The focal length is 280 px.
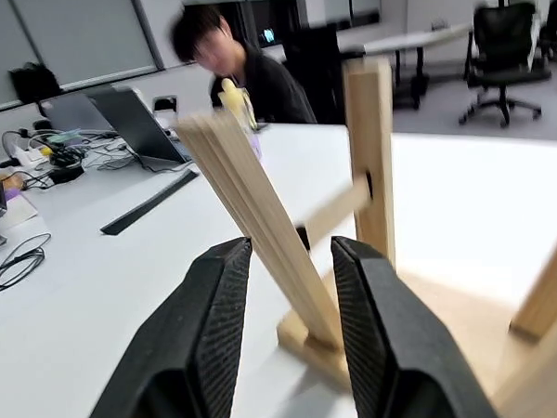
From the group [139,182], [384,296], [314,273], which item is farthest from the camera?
[139,182]

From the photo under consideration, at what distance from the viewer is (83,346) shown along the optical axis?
0.328m

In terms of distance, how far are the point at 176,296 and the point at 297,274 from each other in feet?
0.409

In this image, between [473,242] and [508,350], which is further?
[473,242]

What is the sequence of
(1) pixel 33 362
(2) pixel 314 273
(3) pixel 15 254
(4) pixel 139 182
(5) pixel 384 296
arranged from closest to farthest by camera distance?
(5) pixel 384 296 → (2) pixel 314 273 → (1) pixel 33 362 → (3) pixel 15 254 → (4) pixel 139 182

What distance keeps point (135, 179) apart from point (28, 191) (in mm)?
409

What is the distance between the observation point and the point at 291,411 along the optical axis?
22.3 cm

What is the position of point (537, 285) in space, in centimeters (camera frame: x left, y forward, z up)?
(-19.8, 20.8, -5.9)

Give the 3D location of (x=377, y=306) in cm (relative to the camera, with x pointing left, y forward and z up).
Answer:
(-2.2, 6.0, -2.1)

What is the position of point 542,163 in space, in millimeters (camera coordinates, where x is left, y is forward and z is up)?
(-449, 474, 76)

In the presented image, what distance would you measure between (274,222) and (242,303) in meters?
0.072

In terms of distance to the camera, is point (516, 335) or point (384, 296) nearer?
point (384, 296)

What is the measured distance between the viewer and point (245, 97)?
0.868 metres

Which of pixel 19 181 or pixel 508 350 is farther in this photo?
pixel 19 181

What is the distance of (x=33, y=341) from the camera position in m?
0.353

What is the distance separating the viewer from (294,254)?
6.82 inches

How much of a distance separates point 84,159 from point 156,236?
2.739ft

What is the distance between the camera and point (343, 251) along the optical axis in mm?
85

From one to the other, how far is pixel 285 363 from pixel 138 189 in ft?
2.104

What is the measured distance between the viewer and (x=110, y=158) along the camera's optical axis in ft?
3.433

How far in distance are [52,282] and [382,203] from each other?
51.9 centimetres

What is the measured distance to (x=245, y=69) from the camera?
1.082 metres

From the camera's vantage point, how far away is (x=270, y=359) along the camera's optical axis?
0.267m
